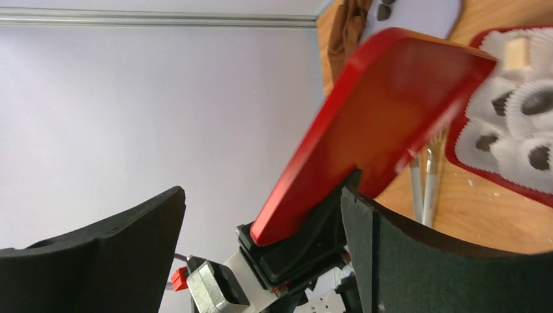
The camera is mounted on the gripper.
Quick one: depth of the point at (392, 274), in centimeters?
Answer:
8 centimeters
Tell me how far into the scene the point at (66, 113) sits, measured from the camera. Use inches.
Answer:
29 inches
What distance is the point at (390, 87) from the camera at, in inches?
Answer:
7 inches
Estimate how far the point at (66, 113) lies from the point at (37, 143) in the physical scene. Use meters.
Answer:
0.11 meters
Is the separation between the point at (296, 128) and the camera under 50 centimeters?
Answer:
no
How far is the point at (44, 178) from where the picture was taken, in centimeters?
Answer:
73 centimeters
